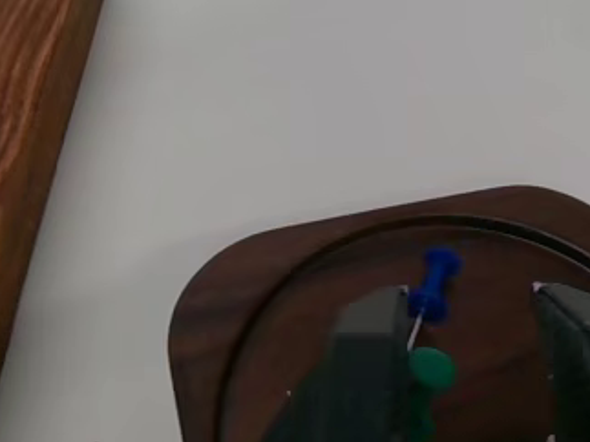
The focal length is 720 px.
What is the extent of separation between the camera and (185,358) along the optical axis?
12.1 cm

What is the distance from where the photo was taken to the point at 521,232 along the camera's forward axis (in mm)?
141

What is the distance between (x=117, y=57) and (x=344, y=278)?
8.6 centimetres

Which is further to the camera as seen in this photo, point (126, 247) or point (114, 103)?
point (114, 103)

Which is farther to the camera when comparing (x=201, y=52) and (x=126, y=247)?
(x=201, y=52)

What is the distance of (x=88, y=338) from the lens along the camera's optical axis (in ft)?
0.436

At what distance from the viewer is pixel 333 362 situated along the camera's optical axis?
77 millimetres

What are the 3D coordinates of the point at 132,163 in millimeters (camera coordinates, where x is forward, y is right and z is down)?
(160, -34, -12)

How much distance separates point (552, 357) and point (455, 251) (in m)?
0.056

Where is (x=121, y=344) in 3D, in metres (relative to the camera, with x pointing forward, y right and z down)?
(0.132, -0.031, 0.022)

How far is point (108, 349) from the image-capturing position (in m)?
0.132

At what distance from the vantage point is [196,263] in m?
0.144

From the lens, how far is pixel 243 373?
0.398 ft

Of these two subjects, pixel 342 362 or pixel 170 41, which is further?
pixel 170 41

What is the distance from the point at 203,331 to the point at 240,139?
5.6 cm

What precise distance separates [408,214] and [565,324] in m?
0.067

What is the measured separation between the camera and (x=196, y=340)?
12.2cm

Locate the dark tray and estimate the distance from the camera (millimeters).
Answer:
(218, 336), 123 millimeters
